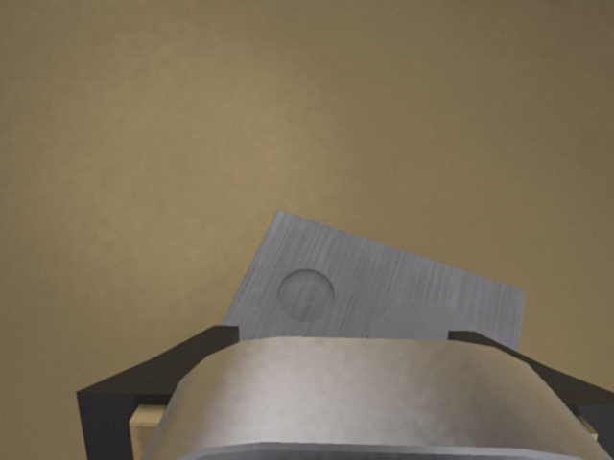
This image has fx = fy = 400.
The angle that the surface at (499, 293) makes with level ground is 0°.
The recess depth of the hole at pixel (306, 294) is 0.5 centimetres.
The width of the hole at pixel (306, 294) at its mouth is 3.1 centimetres.
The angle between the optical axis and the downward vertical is 30°.
